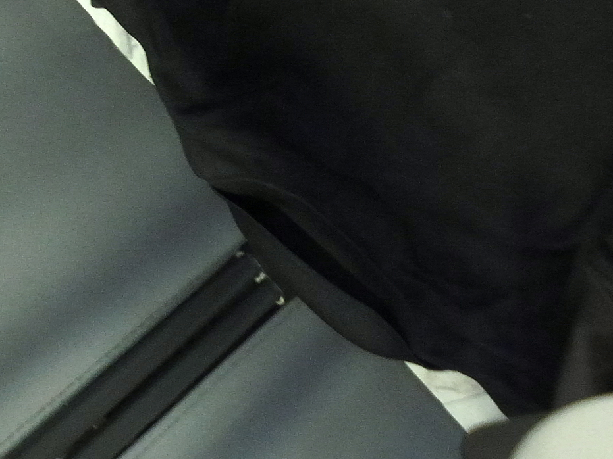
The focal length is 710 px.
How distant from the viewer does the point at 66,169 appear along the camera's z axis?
50.0 cm

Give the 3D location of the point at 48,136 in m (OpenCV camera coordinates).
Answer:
(-0.169, -0.062, 0.506)

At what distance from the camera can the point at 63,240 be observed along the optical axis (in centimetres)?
48.1

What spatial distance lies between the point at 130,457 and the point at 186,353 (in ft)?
0.230

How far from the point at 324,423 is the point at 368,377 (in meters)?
0.047

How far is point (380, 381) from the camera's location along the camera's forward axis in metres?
0.522

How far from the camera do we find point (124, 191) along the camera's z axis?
0.504 metres

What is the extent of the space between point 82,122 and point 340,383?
25.4cm

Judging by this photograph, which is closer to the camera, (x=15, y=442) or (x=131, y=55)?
(x=15, y=442)

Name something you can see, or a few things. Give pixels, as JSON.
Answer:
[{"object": "t-shirt", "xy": [407, 77]}]

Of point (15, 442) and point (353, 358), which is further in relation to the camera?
point (353, 358)

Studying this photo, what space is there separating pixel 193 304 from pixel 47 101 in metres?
0.172

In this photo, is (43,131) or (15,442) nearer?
(15,442)

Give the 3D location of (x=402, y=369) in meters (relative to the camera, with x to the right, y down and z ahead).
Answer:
(0.073, 0.105, 0.530)

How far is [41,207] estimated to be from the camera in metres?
0.486

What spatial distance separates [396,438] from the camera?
511 mm

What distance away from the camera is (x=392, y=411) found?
0.517 metres

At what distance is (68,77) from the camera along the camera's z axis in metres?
0.526
